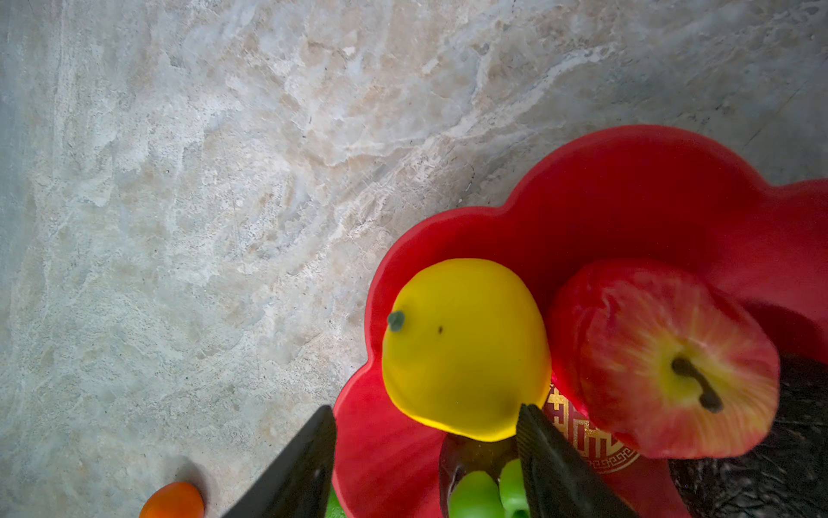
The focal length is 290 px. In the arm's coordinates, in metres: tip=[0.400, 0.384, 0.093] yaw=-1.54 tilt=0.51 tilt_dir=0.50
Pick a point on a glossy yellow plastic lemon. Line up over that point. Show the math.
Glossy yellow plastic lemon: pixel (466, 350)
Going straight down, the gripper lands at: (422, 421)
Offset right in the image ≈ 0.015 m
Offset up in the image ≈ 0.022 m
Image right, in the arm's axes = (cos(yaw), sin(yaw)) = (cos(-1.54), sin(-1.54)) = (0.031, -1.000)
Image up, in the arm's axes = (-sin(yaw), cos(yaw)) = (1.000, 0.031)
Move = offset right × image right + offset up × image up = 0.015 × (0.031, -1.000) + 0.022 × (1.000, 0.031) = (0.022, -0.014) m
Goal = tip + move = (0.400, 0.384) + (0.022, -0.014) = (0.422, 0.370) m
Distance to move = √(0.022² + (-0.014)²) = 0.026 m
Lined up before moving (within 0.02 m)? 0.026 ≥ 0.02, so no
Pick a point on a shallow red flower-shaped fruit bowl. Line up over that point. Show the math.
Shallow red flower-shaped fruit bowl: pixel (628, 179)
Going straight down, the gripper lands at: (422, 421)
Offset right in the image ≈ 0.072 m
Offset up in the image ≈ 0.077 m
Image right, in the arm's axes = (cos(yaw), sin(yaw)) = (cos(-1.54), sin(-1.54)) = (0.031, -1.000)
Image up, in the arm's axes = (-sin(yaw), cos(yaw)) = (1.000, 0.031)
Move = offset right × image right + offset up × image up = 0.072 × (0.031, -1.000) + 0.077 × (1.000, 0.031) = (0.079, -0.070) m
Goal = tip + move = (0.400, 0.384) + (0.079, -0.070) = (0.479, 0.314) m
Distance to move = √(0.079² + (-0.070)²) = 0.106 m
Lined up before moving (within 0.02 m)? 0.106 ≥ 0.02, so no
